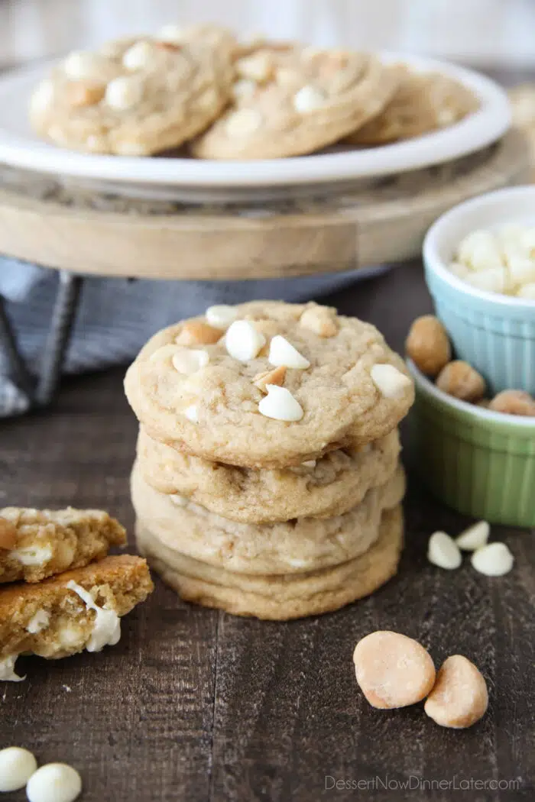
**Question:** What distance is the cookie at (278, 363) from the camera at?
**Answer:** I'd say 34.5 centimeters.

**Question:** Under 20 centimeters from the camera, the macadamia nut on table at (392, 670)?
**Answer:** no

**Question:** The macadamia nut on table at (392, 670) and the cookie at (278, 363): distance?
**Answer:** Somewhere around 8.2 centimeters.

